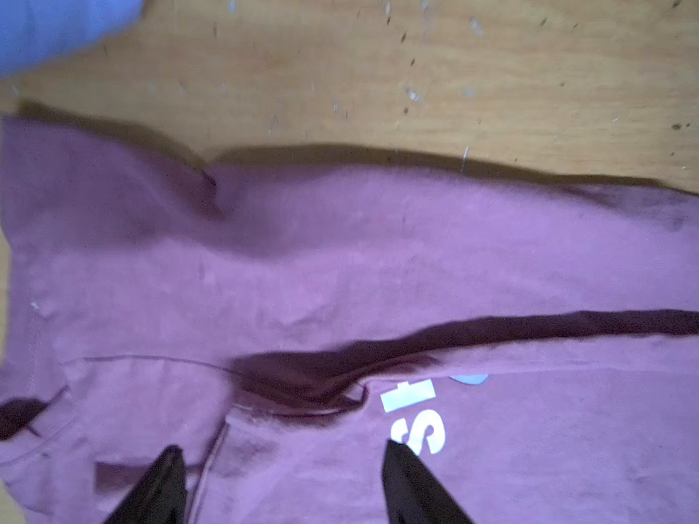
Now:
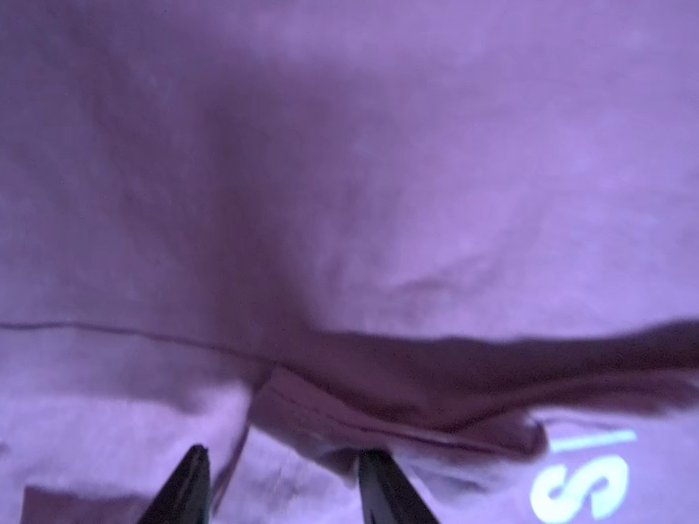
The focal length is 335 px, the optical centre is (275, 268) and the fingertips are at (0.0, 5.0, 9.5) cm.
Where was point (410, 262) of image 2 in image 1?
[295, 310]
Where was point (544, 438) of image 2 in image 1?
[368, 393]
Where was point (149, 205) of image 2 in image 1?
[171, 295]
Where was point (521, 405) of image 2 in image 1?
[355, 379]
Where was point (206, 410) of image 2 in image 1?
[200, 401]
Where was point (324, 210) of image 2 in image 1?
[251, 289]
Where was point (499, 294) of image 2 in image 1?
[340, 321]
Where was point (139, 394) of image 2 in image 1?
[163, 395]
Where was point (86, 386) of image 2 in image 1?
[135, 392]
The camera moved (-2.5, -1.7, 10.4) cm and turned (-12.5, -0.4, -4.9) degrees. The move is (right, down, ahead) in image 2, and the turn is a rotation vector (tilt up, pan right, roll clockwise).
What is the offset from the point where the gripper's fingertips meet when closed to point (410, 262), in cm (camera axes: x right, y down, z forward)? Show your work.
In image 1: (295, 310)
Lens distortion: small
With the camera's turn undone = (295, 310) rotated by (12.5, 0.4, 4.9) degrees = (297, 238)
Parallax in x = 297 - 410 = -113 px
Pixels from centre = 297 - 275 = 22 px
Depth = (focal length × move right - pixels from centre × move ahead) / parallax = (335 × (-2.5) - 22 × 10.4) / (-113) = (-837.5 - 228.8) / (-113) = -1066.3 / (-113) = 9.4 cm
Right of the camera = (x - centre x) × depth / focal length = (410 - 275) × 9.4 / 335 = 3.8 cm
Down from the camera = (y - centre y) × depth / focal length = (262 - 268) × 9.4 / 335 = -0.2 cm
Offset = (right, down, depth) - fingertips = (3.8, -0.2, 9.4) - (0.0, 5.0, 9.5) = (3.8, -5.2, -0.1) cm
Between the fingers? no
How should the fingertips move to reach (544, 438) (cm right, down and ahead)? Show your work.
In image 1: (368, 393)
Lens distortion: small
With the camera's turn undone = (368, 393) rotated by (12.5, 0.4, 4.9) degrees = (358, 322)
Parallax in x = 358 - 544 = -186 px
Pixels from centre = 358 - 275 = 83 px
Depth = (focal length × move right - pixels from centre × move ahead) / parallax = (335 × (-2.5) - 83 × 10.4) / (-186) = (-837.5 - 863.2) / (-186) = -1700.7 / (-186) = 9.1 cm
Right of the camera ≈ 7.4 cm
Down from the camera ≈ 4.4 cm
Offset = (right, down, depth) - fingertips = (7.4, 4.4, 9.1) - (0.0, 5.0, 9.5) = (7.4, -0.6, -0.4) cm
Between the fingers? no
